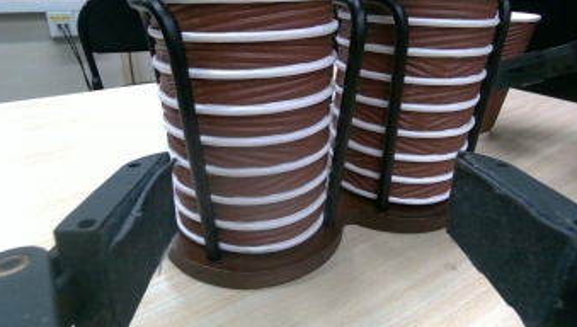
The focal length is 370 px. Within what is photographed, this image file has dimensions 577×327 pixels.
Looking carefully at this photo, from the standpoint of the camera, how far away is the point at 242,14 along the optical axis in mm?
133

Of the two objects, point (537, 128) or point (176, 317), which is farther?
point (537, 128)

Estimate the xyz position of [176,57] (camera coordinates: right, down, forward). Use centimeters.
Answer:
(-4.2, -4.0, 13.5)

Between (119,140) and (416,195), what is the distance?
258mm

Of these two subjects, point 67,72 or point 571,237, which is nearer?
point 571,237

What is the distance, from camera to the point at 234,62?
14.0 cm

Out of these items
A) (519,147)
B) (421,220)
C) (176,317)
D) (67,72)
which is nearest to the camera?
(176,317)

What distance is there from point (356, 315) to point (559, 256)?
0.369 ft

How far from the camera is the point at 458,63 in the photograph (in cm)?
18.8

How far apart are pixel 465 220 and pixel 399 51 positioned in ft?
0.36

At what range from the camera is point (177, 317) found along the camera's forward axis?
0.16m

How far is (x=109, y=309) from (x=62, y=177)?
0.24 meters

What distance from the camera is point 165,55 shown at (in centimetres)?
15.1

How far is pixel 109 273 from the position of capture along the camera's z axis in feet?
0.22

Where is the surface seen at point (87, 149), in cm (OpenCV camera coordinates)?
(-17.6, -1.3, 31.5)

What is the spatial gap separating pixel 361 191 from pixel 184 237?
0.352ft

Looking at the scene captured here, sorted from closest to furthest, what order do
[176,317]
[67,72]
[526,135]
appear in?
[176,317], [526,135], [67,72]

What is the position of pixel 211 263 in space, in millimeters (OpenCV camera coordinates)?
(-37, 48, 179)

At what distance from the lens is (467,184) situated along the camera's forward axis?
0.09 meters

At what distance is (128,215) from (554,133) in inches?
16.55

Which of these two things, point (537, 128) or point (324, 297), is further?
point (537, 128)

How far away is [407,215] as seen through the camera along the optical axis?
219mm

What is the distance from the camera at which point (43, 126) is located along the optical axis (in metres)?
0.36
